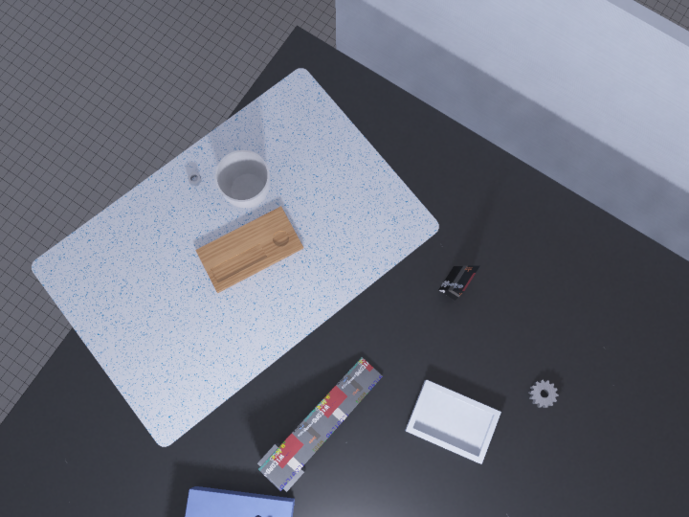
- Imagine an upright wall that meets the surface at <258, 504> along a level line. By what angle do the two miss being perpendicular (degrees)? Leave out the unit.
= 0
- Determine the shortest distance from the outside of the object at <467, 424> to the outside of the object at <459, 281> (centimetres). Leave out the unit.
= 13.5
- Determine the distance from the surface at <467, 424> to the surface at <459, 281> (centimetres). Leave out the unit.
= 21.7
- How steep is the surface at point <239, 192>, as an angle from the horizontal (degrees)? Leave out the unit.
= 0
